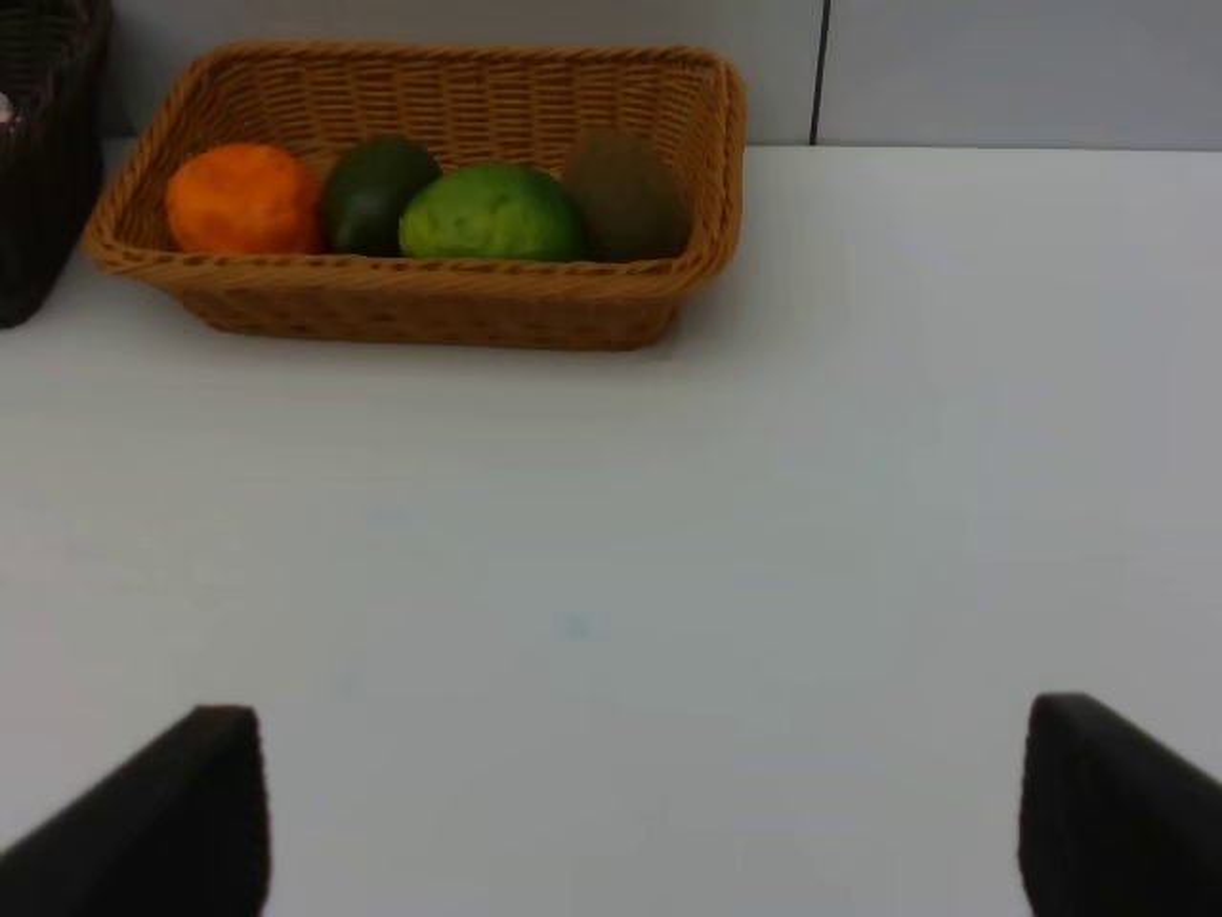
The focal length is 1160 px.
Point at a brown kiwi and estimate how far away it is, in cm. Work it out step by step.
Pixel: (627, 197)
Opposite edges: (581, 212), (675, 178)
Apparent size = √((675 − 581)² + (212 − 178)²) = 100 px
Physical size ≈ 4.9 cm
Depth = focal length × physical size / apparent size = 1160 × 4.9 / 100 = 56.8 cm
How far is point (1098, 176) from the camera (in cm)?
64.8
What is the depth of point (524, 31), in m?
0.64
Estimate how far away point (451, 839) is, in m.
0.40
